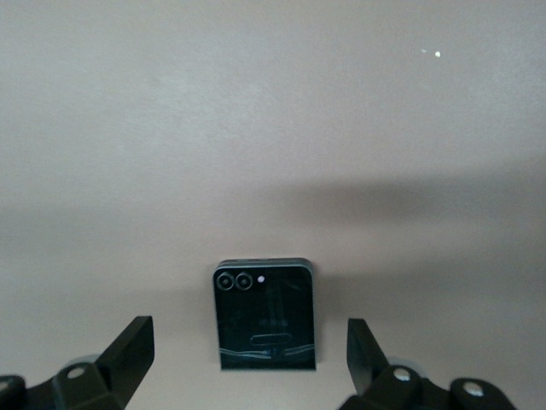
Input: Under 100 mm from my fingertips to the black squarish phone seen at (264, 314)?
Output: Yes.
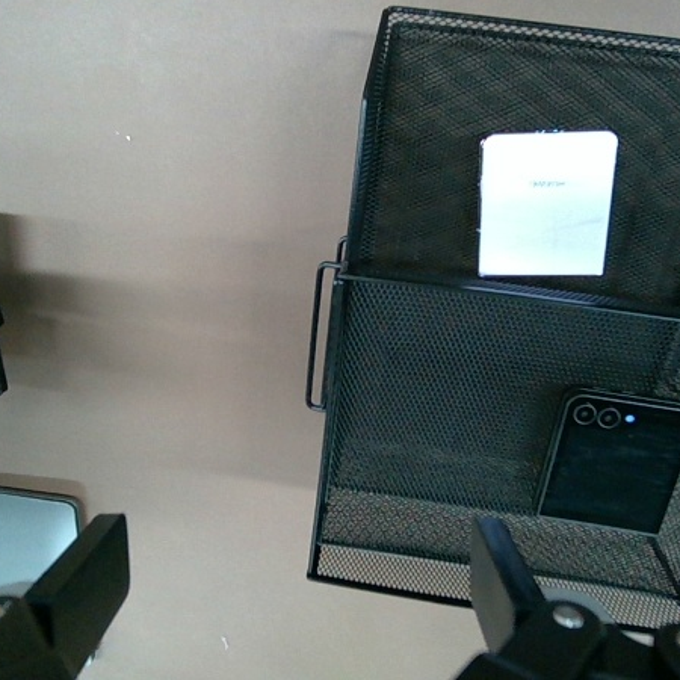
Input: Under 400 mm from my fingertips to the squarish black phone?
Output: Yes.
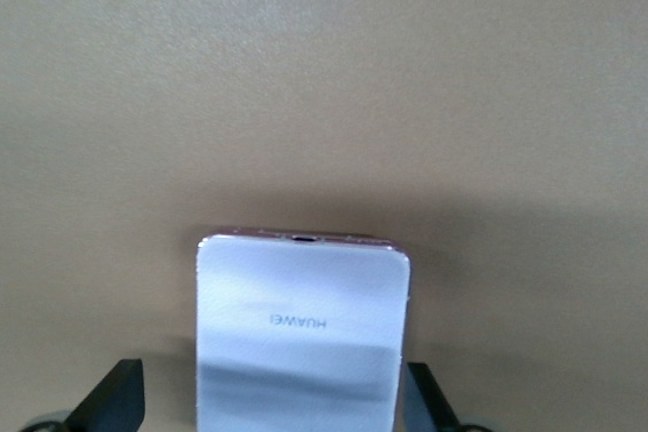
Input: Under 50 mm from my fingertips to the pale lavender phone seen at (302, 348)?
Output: Yes.
